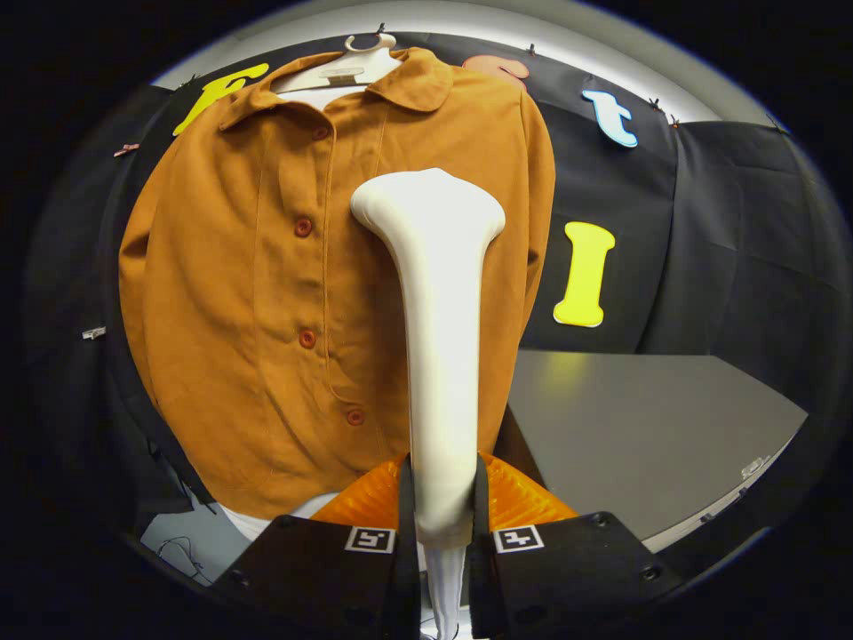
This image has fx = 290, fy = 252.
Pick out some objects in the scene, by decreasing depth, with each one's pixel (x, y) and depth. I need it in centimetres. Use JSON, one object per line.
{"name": "yellow letter", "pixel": [579, 307], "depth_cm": 71.0}
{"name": "brown button-up shirt", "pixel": [264, 324], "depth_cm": 19.5}

